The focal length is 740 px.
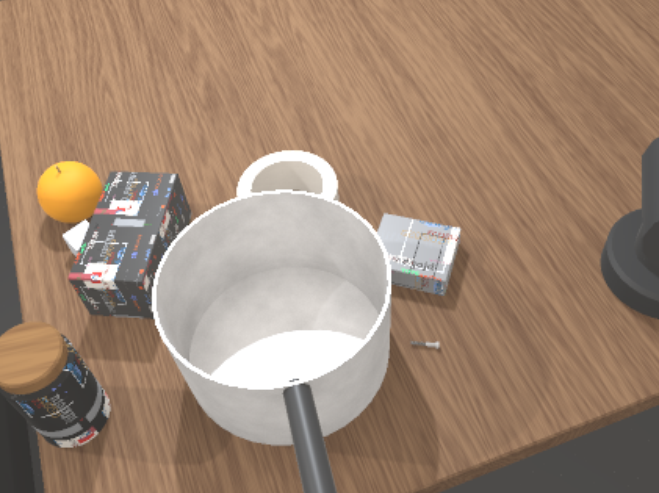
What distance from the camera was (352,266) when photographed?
714 mm

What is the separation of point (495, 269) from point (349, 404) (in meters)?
0.220

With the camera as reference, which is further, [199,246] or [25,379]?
[199,246]

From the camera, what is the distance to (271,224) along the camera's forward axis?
2.314 ft

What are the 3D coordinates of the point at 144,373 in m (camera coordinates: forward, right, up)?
(0.699, -0.176, -0.121)

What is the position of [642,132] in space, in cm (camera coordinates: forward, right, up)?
(84.3, 35.7, 13.0)

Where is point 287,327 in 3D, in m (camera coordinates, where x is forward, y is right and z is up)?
(0.714, -0.041, -0.079)

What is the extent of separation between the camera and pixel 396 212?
798mm

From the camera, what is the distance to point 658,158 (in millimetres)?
643

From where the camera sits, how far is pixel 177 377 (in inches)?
27.30

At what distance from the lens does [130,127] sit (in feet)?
2.990

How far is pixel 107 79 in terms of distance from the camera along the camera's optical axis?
97.2 cm

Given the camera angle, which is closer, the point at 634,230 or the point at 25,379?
the point at 25,379

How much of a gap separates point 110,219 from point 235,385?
0.869 ft

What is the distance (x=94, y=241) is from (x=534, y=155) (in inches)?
19.04

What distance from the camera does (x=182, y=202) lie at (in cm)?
78.4

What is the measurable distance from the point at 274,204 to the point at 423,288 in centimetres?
17.1

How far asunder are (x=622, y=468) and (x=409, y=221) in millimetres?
1031

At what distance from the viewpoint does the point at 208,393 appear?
1.946ft

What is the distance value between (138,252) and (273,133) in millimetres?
257
